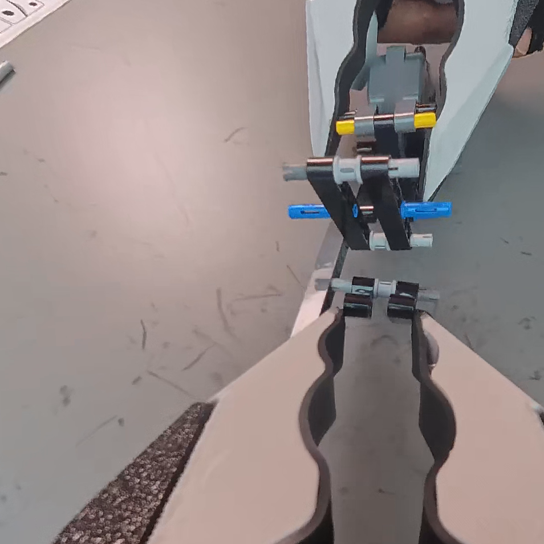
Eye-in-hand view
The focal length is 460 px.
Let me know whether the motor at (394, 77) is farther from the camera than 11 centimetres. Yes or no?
yes
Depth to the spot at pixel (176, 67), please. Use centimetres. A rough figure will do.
30 centimetres
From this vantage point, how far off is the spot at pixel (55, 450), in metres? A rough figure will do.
0.18 metres
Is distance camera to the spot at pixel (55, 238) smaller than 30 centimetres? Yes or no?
yes
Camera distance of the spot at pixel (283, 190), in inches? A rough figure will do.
10 inches
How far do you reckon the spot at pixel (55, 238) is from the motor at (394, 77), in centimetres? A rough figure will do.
16 centimetres
